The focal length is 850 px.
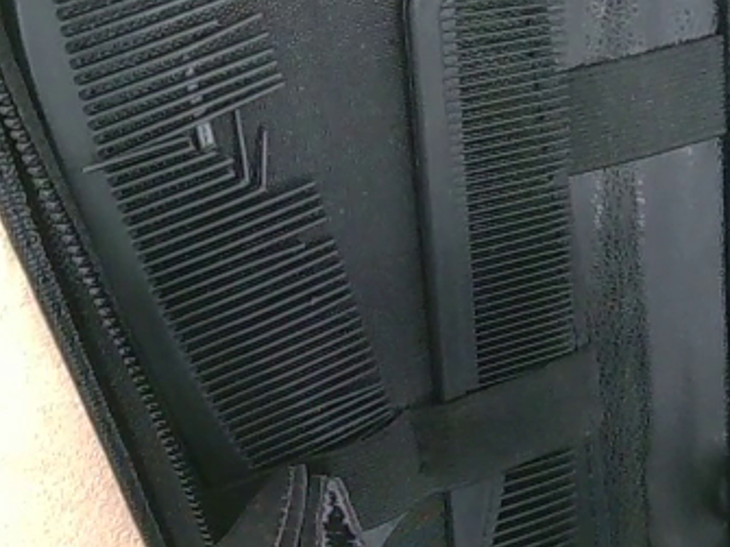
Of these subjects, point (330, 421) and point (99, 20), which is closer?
point (99, 20)

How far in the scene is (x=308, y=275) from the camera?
0.458 feet

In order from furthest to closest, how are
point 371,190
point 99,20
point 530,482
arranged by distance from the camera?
point 530,482 > point 371,190 > point 99,20

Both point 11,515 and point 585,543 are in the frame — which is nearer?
point 11,515

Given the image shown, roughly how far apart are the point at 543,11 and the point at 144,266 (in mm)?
77

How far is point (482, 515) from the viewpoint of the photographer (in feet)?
0.528

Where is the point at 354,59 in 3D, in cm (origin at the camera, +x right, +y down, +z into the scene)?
(-0.2, -3.2, 13.4)

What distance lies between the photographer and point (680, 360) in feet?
0.564

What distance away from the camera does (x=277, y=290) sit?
138mm

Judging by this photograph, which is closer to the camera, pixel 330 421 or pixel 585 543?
pixel 330 421

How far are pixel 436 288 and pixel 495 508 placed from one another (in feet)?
0.156

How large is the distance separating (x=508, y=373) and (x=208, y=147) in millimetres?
67

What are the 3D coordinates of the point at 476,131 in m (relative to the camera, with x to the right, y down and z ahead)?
(0.018, -0.023, 0.141)

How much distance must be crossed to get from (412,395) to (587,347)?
35 mm

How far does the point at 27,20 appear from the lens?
0.381ft

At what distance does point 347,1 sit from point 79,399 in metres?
0.078

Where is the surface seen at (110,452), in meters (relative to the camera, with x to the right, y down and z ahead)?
(-0.042, 0.030, 0.138)

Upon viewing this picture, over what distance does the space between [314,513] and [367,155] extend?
5.7 centimetres

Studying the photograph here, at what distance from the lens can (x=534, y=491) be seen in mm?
165

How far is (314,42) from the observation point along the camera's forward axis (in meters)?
0.131

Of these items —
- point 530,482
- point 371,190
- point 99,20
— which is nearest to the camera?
point 99,20

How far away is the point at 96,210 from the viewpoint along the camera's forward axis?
126 millimetres

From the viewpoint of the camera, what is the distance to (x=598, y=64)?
0.151 metres
